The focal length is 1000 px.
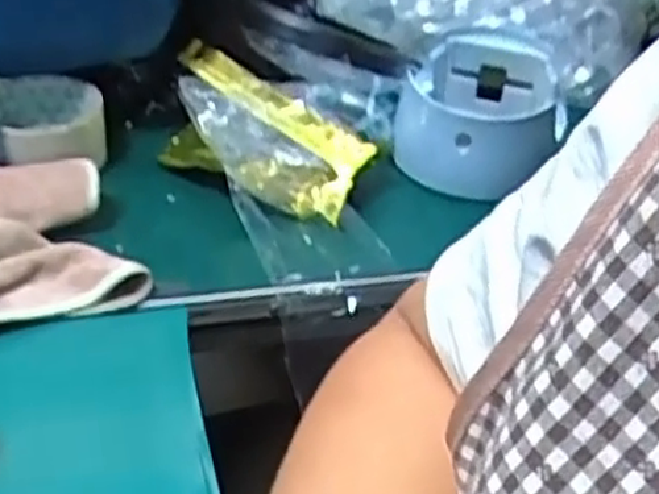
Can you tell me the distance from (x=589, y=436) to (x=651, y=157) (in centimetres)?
7.4

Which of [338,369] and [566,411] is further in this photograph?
[338,369]

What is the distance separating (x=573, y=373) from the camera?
0.263 m

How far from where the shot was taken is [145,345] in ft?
1.843

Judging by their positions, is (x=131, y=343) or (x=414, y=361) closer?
(x=414, y=361)

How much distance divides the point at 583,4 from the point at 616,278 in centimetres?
53.0

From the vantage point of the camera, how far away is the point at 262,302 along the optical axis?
1.901 ft

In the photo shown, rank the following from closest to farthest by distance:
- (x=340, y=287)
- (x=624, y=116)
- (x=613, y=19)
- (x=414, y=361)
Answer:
(x=624, y=116) < (x=414, y=361) < (x=340, y=287) < (x=613, y=19)

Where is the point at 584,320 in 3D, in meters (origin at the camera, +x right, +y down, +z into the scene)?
(0.066, 0.019, 0.263)

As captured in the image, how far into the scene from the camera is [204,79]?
25.01 inches

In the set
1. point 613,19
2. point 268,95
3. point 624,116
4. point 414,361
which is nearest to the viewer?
point 624,116

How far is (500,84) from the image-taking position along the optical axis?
0.710m

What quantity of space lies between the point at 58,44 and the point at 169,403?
0.455 m

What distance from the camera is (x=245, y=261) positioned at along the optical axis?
587mm

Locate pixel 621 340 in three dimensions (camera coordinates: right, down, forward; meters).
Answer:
(0.074, 0.024, 0.258)

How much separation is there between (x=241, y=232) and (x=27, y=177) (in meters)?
0.132

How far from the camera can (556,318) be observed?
0.909ft

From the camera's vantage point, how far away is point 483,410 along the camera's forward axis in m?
0.304

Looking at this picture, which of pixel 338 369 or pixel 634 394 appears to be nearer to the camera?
pixel 634 394

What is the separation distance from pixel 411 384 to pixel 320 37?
31.0 cm

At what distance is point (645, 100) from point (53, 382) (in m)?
0.369

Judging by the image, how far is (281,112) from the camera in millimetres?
647

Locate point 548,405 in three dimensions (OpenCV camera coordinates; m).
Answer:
(0.058, 0.042, 0.267)
